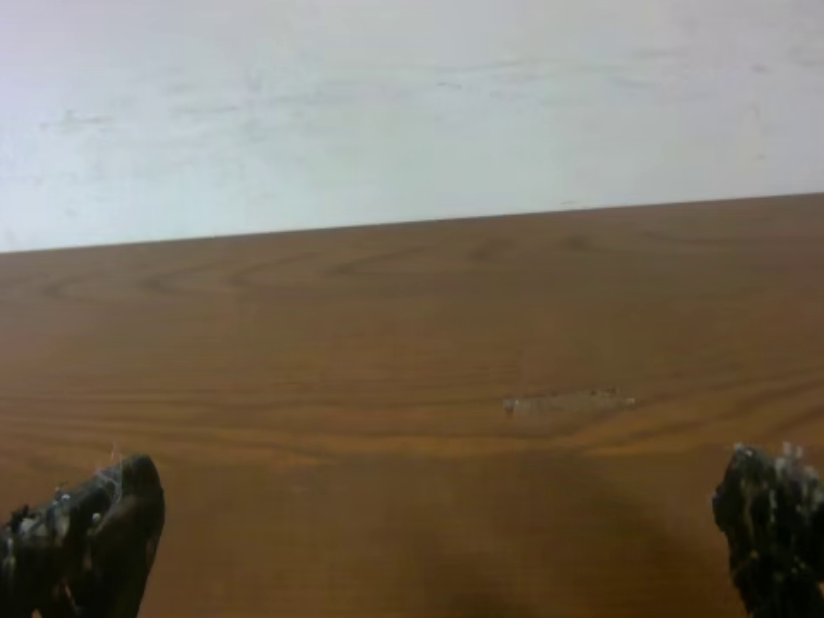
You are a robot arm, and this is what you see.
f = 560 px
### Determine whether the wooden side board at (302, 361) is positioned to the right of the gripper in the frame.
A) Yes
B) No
B)

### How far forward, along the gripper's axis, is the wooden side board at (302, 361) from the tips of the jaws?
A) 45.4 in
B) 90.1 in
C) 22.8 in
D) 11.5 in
D)

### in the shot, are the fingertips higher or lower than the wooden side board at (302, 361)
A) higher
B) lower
B)

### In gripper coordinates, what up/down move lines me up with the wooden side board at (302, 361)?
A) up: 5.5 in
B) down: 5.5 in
B)

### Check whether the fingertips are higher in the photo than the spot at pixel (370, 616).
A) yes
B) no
A)

